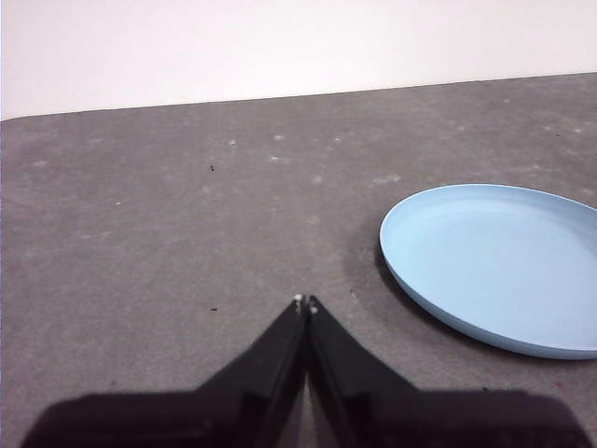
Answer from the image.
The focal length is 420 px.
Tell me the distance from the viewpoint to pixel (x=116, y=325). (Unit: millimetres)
294

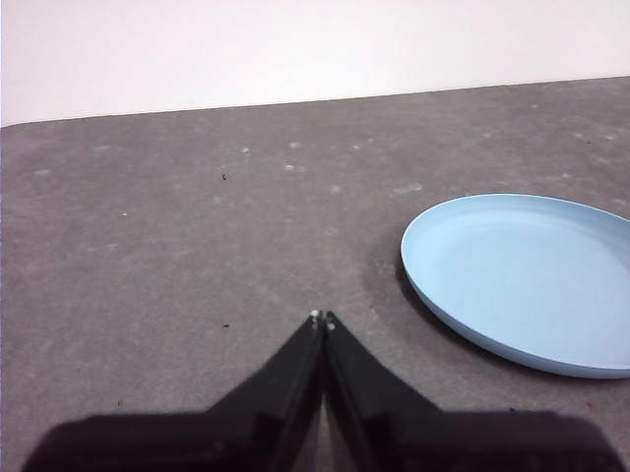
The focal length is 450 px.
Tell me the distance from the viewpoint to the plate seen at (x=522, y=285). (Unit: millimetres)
328

